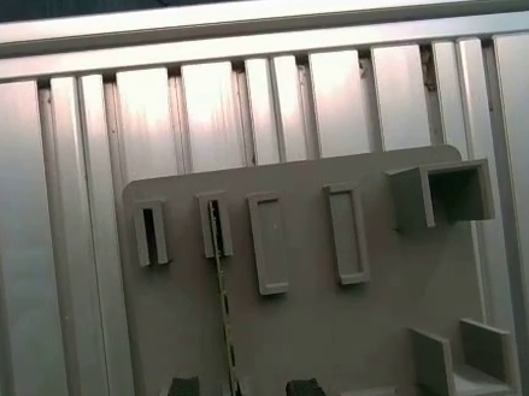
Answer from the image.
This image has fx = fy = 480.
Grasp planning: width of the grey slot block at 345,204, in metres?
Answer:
About 0.018 metres.
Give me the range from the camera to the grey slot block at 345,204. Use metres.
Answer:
The camera is 0.278 metres from the grey slot block at 345,204.
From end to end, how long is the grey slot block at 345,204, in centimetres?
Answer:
It measures roughly 5.8 centimetres.
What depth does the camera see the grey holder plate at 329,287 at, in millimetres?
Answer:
The depth is 285 millimetres.
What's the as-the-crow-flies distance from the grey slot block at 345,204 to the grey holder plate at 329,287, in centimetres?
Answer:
That's roughly 5.0 centimetres.
